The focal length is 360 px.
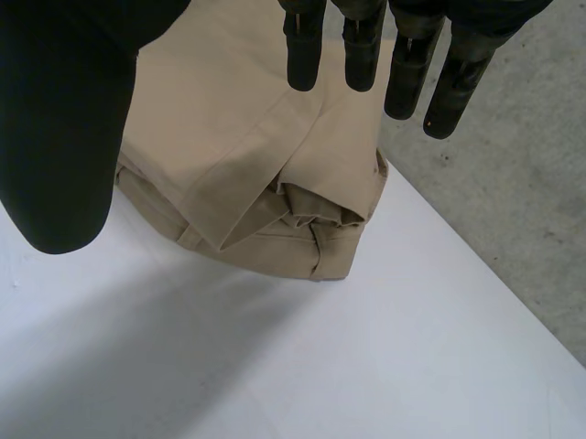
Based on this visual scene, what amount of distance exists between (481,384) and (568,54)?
47.4 centimetres

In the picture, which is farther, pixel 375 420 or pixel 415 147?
pixel 415 147

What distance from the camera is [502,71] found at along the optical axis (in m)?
0.558

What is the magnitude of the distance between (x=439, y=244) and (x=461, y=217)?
0.116 m

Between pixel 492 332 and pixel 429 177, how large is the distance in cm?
29.1

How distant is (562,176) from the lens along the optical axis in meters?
0.545

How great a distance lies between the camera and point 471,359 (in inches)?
15.34

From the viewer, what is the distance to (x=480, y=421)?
329 mm

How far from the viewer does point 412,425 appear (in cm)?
27.6

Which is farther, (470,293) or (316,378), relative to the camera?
(470,293)

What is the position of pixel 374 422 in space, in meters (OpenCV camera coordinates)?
(0.061, 0.149, 0.258)

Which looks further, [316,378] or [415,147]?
[415,147]

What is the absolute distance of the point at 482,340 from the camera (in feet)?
1.418

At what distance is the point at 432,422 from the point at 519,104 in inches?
19.42

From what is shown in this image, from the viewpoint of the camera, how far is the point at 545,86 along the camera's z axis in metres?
0.533

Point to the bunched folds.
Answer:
(274, 155)

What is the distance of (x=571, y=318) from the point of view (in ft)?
1.901

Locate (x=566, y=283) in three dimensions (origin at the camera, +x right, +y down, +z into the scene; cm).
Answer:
(44.4, 10.8, 57.3)
